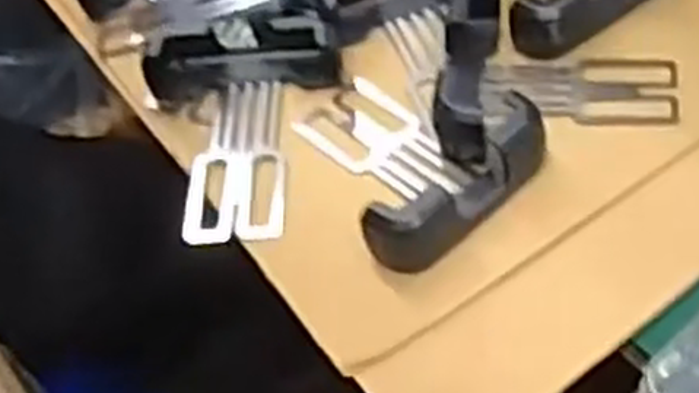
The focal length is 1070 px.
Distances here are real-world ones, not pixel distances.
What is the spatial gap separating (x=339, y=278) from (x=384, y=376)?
0.054m

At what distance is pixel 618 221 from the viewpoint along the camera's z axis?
0.473 m

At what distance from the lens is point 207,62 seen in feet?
1.855

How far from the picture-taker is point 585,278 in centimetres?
45.9

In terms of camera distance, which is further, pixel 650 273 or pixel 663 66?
pixel 663 66

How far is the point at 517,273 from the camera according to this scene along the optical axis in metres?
0.469

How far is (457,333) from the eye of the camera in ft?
1.492

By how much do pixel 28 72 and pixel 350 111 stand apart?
431 millimetres

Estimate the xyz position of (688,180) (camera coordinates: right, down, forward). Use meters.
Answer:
(0.155, -0.007, 0.476)

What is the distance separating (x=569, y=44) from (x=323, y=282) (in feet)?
0.585

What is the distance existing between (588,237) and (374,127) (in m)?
0.122

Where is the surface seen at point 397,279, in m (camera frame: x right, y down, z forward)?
(0.022, 0.036, 0.473)

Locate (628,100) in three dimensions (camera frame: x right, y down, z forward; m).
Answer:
(0.137, -0.047, 0.511)

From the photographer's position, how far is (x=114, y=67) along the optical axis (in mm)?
603

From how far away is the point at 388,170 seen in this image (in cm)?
50.7

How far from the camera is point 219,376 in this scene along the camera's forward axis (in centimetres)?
119.9

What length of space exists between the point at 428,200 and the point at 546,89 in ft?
0.345

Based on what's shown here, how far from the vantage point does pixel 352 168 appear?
513 mm
